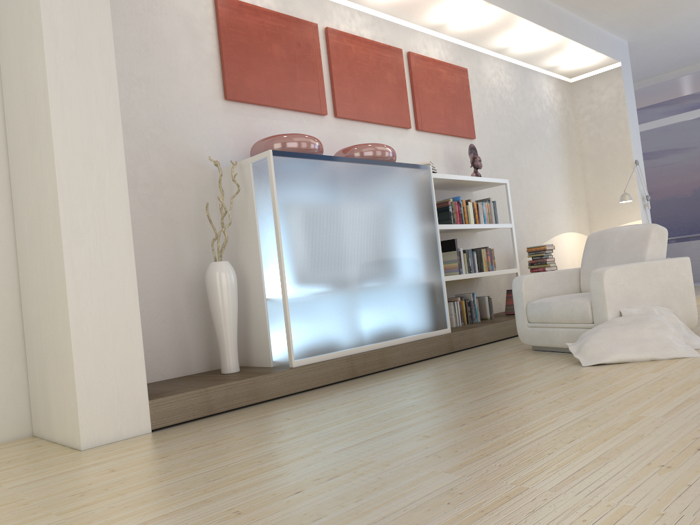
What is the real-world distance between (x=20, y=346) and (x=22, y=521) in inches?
66.4

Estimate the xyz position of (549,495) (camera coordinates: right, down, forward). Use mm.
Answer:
(545, 639, 1659)

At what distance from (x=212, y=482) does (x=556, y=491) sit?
115cm

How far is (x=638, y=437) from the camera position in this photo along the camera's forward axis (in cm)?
210

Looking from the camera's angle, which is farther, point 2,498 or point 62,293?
point 62,293

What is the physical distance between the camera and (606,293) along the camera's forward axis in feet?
12.7

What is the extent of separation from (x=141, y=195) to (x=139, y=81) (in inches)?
30.5

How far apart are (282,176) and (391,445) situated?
6.90ft

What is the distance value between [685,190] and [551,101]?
7.83m

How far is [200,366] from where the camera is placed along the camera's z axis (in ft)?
13.5

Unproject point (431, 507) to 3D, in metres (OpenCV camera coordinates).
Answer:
(0.22, 0.67, 1.67)

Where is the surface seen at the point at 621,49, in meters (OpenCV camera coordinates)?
(3.67, -2.88, 8.21)

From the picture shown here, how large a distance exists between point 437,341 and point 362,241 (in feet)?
3.50

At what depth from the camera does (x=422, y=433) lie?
2490 mm

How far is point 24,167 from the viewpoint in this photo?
10.6 ft

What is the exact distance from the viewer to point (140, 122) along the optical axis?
4011 millimetres

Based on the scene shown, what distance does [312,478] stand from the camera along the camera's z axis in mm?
2044

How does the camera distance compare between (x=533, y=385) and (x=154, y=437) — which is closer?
(x=154, y=437)

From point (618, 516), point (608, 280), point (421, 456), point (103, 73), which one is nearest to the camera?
point (618, 516)

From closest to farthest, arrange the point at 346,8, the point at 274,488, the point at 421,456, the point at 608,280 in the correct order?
1. the point at 274,488
2. the point at 421,456
3. the point at 608,280
4. the point at 346,8

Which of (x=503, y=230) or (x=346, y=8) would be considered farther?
(x=503, y=230)

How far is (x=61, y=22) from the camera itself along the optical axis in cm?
301

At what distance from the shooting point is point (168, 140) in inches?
163
